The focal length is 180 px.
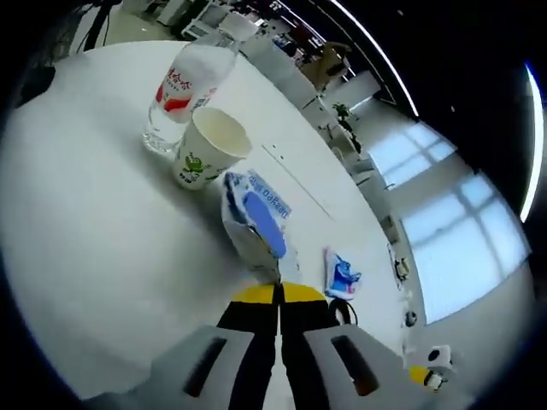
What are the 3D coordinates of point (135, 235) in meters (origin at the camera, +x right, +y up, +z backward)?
(-0.133, -0.030, -0.127)

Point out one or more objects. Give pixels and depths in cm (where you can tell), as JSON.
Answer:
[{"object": "white table", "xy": [93, 230]}, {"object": "small blue-and-white packet", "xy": [340, 273], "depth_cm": 33.9}, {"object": "water bottle", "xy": [179, 90]}, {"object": "paper cup", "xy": [205, 149], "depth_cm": 14.7}]

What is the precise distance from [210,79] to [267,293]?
171 millimetres

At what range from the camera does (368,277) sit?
56.2cm

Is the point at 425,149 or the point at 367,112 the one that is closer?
the point at 425,149

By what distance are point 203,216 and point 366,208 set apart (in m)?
1.064

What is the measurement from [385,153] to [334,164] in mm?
3543

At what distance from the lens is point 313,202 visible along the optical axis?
1.466 ft

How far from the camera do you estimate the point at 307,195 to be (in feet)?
1.443

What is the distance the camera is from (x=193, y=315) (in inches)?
5.30

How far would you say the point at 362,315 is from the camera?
401 millimetres

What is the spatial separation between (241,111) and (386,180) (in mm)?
3467

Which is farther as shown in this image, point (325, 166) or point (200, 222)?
point (325, 166)

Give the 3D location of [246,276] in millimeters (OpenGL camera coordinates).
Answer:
(-39, -89, -207)

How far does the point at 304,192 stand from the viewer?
43.8 centimetres

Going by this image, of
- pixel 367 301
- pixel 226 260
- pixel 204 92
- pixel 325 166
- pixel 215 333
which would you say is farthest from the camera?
pixel 325 166

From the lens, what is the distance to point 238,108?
0.383m

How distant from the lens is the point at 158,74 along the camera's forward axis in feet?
0.722
